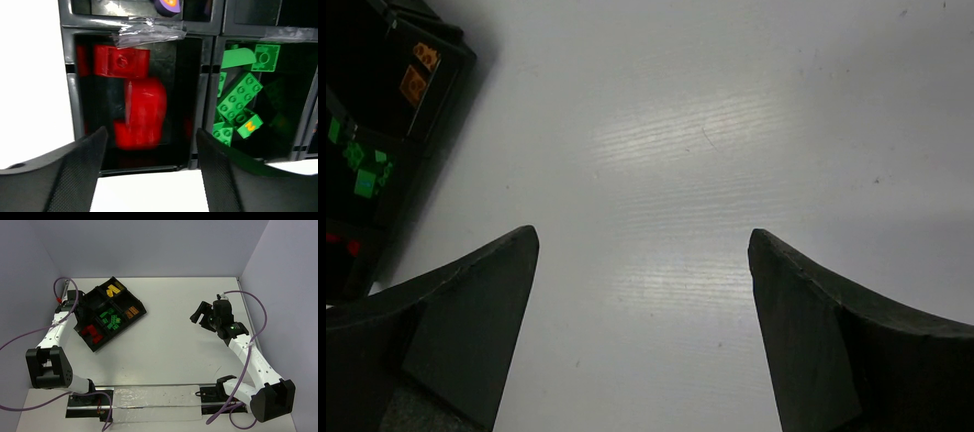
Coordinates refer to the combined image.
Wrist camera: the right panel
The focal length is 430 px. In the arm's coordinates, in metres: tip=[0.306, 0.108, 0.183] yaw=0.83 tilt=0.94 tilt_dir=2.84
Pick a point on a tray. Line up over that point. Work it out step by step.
Tray: at (439, 34)
Spot straight below the gripper: (776, 199)
Gap right in the picture ≈ -0.304 m
Gap up in the picture ≈ 0.145 m
Picture right, in the arm's axes = (cos(yaw), sin(yaw)) = (cos(0.83), sin(0.83)) = (0.675, 0.738)
Picture up, in the arm's axes = (-sin(yaw), cos(yaw)) = (-0.738, 0.675)
Move = gap right · picture right + gap up · picture up = -0.304 · (0.675, 0.738) + 0.145 · (-0.738, 0.675) = (-0.312, -0.126) m
Target = tip + move = (0.306, 0.108) + (-0.312, -0.126) = (-0.006, -0.018) m
Length of the move = √((-0.312)² + (-0.126)²) = 0.336 m
Already lined up (within 0.02 m)? 0.336 ≥ 0.02, so no
